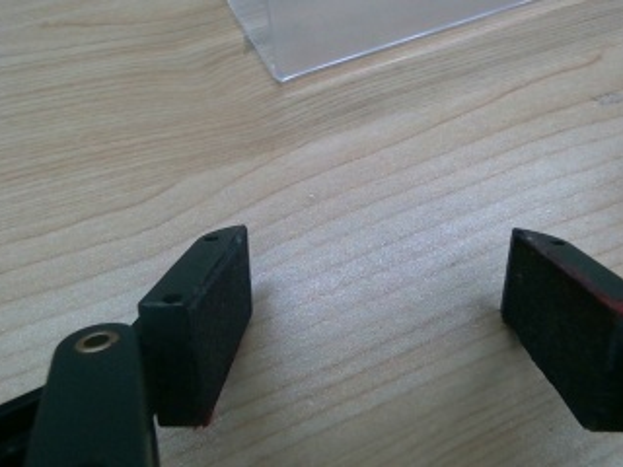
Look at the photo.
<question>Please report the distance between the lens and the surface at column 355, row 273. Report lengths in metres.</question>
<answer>0.111 metres</answer>
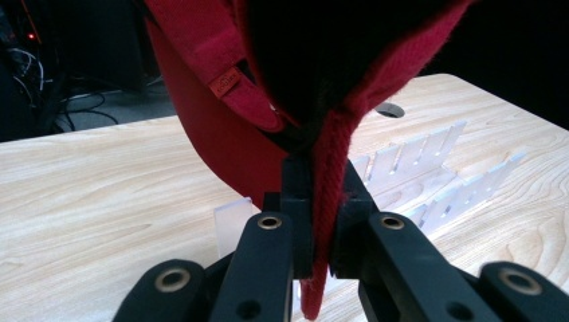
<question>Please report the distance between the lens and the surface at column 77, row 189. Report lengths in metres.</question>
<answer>0.280 metres</answer>
